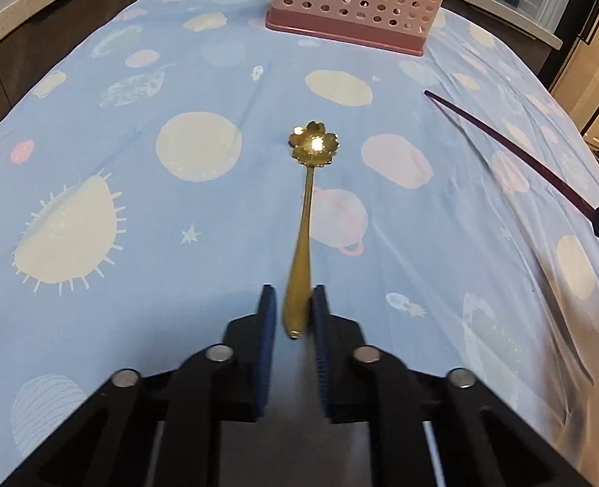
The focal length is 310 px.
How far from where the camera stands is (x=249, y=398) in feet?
0.23

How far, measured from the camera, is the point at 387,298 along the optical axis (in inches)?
5.49

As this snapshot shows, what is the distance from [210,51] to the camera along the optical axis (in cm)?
22.4

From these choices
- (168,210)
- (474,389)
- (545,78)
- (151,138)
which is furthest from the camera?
(545,78)

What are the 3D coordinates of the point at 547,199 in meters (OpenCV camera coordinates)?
(0.213, -0.031, 0.203)

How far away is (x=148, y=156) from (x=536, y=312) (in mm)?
248

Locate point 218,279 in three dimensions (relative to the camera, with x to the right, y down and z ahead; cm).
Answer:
(-3.5, 1.6, 13.2)

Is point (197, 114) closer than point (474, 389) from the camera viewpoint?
No

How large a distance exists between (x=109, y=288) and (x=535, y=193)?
0.30 metres

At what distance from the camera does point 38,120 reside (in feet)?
0.52

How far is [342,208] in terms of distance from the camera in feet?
0.53

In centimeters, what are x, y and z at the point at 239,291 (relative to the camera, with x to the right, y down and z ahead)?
(-2.5, 2.1, 13.0)

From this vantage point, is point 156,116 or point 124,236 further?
point 156,116

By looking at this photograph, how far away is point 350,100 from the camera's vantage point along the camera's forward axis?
0.702 ft

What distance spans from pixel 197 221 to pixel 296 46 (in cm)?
20.8

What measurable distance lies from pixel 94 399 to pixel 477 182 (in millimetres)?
237

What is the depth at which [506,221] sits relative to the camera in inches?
7.06

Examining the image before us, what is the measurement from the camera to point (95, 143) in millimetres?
156

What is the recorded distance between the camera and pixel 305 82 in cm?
21.7

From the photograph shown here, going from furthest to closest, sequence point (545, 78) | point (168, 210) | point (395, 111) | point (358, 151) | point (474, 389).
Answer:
1. point (545, 78)
2. point (395, 111)
3. point (358, 151)
4. point (168, 210)
5. point (474, 389)

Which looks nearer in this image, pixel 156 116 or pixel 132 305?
pixel 132 305

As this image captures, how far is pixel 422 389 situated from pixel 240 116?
7.05 inches

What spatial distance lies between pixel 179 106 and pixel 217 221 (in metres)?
0.10
